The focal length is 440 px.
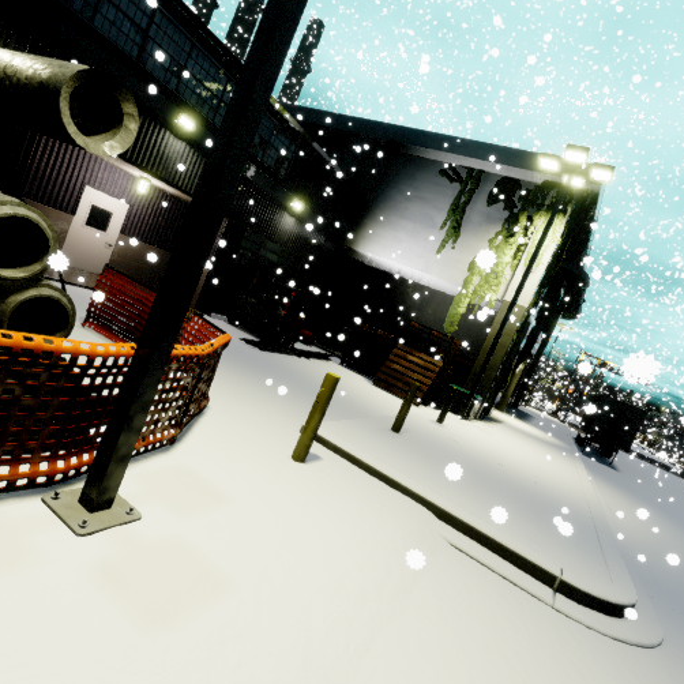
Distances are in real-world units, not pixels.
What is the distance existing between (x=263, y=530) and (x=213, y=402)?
11.1 feet

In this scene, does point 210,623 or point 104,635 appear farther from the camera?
point 210,623

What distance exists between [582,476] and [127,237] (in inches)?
681

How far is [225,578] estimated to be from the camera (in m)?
3.25

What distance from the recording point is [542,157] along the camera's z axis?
606 inches

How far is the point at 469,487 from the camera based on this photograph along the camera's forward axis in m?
7.69

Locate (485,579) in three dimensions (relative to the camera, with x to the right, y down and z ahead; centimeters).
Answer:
(174, 287, 511)

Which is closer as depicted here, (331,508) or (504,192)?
(331,508)

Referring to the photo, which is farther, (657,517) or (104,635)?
(657,517)

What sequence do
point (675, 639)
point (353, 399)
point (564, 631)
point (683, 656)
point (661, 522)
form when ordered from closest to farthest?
point (564, 631), point (683, 656), point (675, 639), point (353, 399), point (661, 522)

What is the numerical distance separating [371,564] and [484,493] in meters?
4.15

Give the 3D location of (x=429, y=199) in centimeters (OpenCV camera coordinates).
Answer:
(404, -647, 1997)

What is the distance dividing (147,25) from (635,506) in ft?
67.5

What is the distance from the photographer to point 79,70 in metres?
5.76

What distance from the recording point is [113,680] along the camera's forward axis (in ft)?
7.21

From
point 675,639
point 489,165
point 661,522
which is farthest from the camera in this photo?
point 489,165

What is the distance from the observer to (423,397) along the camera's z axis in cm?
1697

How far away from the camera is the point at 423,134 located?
19418 mm

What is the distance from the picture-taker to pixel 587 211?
1846 centimetres

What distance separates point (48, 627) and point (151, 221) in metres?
15.2

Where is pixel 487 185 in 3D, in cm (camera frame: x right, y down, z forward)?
(630, -673, 1887)

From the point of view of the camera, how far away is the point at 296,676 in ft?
8.92

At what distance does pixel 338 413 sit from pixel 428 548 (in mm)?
4740
